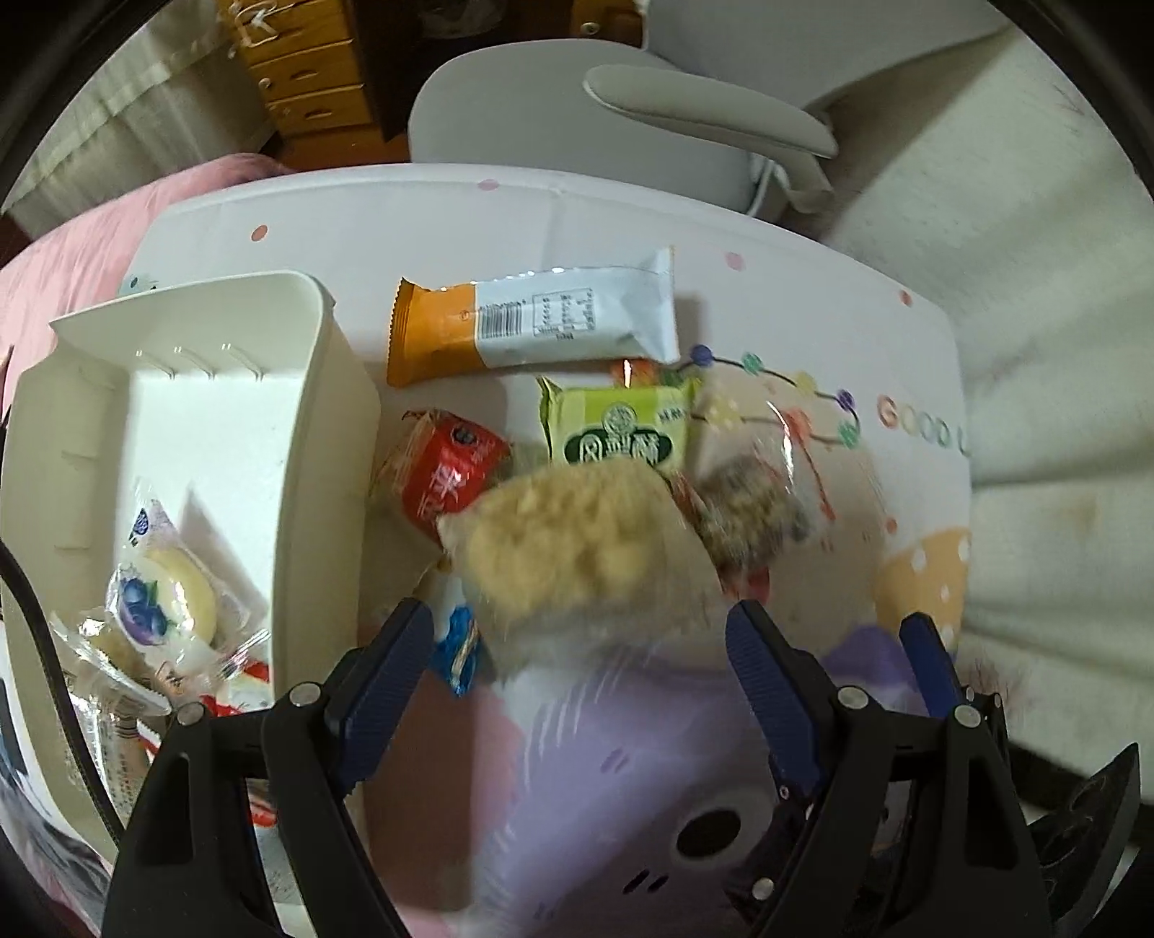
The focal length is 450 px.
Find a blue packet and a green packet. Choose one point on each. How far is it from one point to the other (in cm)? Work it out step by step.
Blue packet: pixel (455, 643), depth: about 16.4 cm
Green packet: pixel (621, 434), depth: about 17.7 cm
Offset in the image plane: about 10.6 cm
Depth offset = 17.7 - 16.4 = 1.3 cm
Straight-line distance = sqrt(offset in the image plane^2 + depth offset^2) = sqrt(10.6^2 + 1.3^2) = 10.7 cm
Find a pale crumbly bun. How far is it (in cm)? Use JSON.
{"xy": [585, 556], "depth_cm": 13.7}
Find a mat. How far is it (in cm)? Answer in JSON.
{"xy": [650, 794], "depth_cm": 18.4}
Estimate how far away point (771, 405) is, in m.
0.210
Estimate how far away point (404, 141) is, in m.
0.892
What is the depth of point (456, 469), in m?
0.161
